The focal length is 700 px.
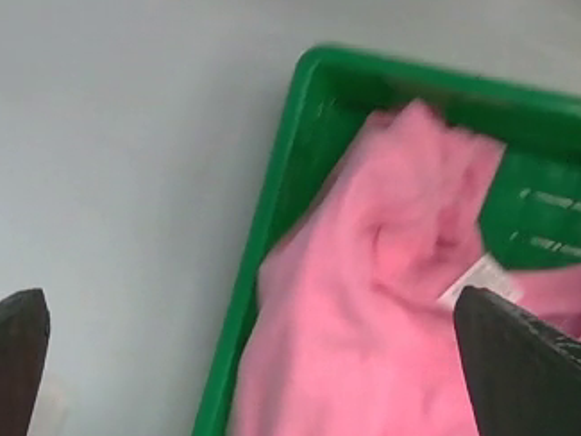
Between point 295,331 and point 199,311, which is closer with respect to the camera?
point 295,331

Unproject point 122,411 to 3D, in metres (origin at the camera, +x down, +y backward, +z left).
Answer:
(0.136, -0.488, 0.118)

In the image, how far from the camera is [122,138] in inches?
19.80

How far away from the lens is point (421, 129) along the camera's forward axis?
15.46 inches

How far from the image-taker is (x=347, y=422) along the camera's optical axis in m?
0.392

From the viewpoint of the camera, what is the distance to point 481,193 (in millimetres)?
438

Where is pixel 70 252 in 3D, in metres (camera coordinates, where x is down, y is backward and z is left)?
(0.025, -0.505, 0.160)

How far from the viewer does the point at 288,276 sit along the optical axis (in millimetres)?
372

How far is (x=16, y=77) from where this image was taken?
1.722 ft

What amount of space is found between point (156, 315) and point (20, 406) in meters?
0.363

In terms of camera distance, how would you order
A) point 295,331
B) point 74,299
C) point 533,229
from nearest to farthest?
point 295,331
point 533,229
point 74,299

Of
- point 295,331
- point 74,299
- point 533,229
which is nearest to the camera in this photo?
point 295,331

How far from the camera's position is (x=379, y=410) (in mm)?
401

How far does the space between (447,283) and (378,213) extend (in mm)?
61

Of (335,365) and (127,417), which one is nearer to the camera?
(335,365)

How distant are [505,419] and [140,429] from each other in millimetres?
406

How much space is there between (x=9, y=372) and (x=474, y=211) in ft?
1.171

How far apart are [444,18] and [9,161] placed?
1.088ft

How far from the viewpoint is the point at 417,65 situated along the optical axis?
40.4cm

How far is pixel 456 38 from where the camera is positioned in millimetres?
458

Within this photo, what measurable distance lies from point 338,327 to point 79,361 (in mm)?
219

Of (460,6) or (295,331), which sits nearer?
(295,331)

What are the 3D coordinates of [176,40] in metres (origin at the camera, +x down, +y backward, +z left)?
(-0.129, -0.500, 0.082)
